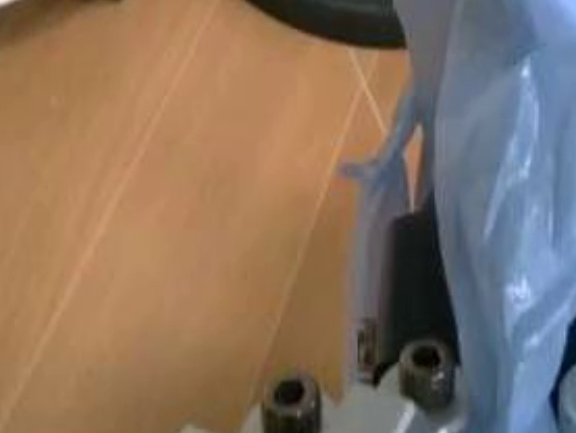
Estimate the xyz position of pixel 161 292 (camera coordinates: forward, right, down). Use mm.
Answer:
(518, -88, 41)

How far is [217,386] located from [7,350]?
141mm

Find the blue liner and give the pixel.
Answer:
(545,175)

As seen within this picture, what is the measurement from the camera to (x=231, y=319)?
50.9 centimetres

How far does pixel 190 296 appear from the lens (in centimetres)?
51.6

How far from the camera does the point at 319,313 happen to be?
1.671ft

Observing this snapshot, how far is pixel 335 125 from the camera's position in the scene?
56.9cm

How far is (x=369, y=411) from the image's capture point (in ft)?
0.28

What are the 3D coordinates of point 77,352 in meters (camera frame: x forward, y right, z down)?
(0.502, -0.140, 0.070)

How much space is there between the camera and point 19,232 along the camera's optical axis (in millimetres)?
539

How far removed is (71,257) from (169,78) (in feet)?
0.45

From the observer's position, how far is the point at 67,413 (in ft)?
1.60

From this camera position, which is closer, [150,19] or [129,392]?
[129,392]

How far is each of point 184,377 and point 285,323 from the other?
0.07 metres

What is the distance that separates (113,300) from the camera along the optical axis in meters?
0.52

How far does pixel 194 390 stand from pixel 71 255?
0.12 metres
